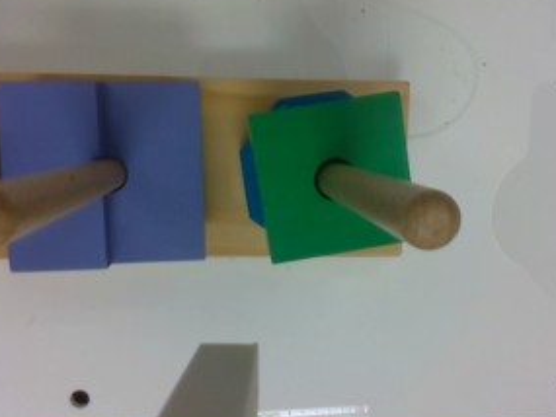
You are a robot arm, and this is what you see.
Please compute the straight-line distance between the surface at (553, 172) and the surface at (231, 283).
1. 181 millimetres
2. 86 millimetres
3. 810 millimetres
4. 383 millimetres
1.
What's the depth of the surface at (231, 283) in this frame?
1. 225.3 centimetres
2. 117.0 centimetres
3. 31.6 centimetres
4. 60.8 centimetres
3.
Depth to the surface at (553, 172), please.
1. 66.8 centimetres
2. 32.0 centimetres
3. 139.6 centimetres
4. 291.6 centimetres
2.
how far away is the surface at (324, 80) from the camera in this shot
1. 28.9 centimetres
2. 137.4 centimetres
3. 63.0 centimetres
1.
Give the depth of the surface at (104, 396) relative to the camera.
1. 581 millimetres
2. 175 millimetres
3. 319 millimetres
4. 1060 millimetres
3.
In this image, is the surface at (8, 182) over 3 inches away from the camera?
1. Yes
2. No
1.
